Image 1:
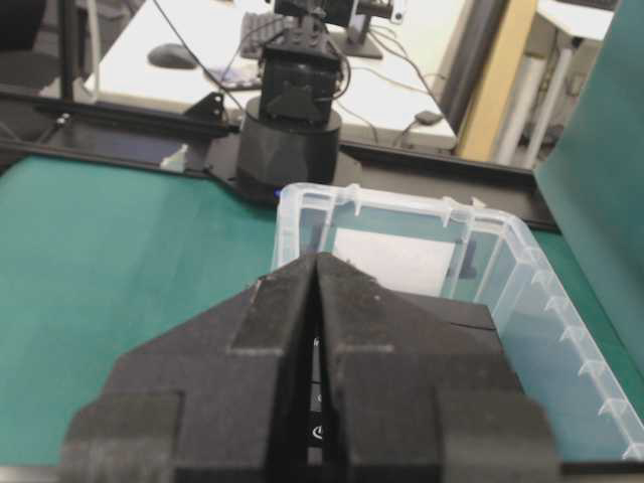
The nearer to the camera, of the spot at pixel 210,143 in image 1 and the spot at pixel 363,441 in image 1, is the spot at pixel 363,441 in image 1.
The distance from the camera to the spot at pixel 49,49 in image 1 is one hundred eighty centimetres.
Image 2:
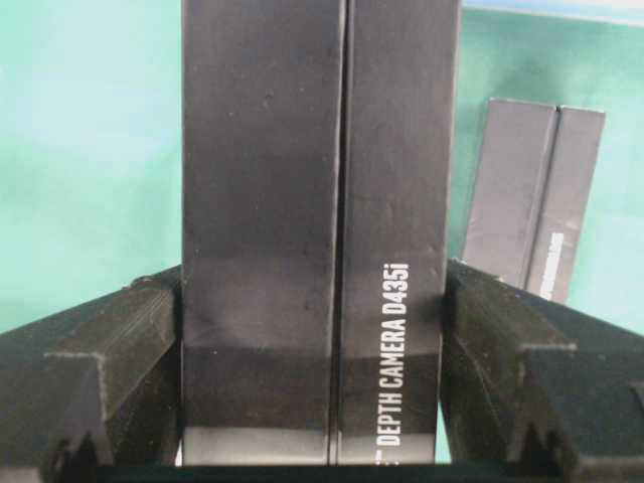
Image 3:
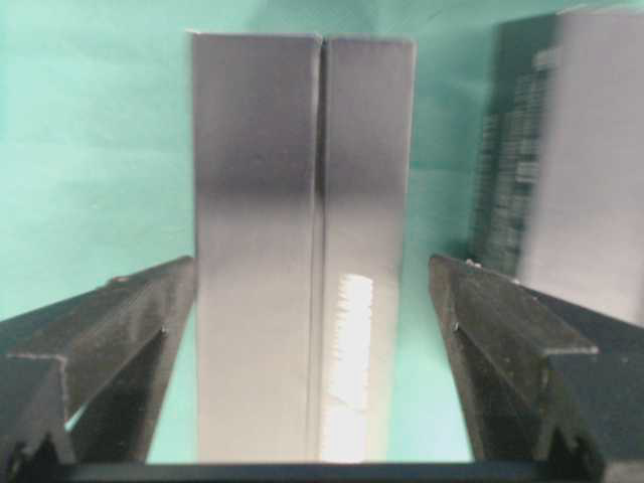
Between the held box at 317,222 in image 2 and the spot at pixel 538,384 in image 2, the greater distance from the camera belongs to the held box at 317,222 in image 2.
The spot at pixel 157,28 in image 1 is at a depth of one hundred forty centimetres.
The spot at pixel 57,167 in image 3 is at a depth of twenty-six centimetres.
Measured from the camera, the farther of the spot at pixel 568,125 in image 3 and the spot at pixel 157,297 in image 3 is the spot at pixel 568,125 in image 3.
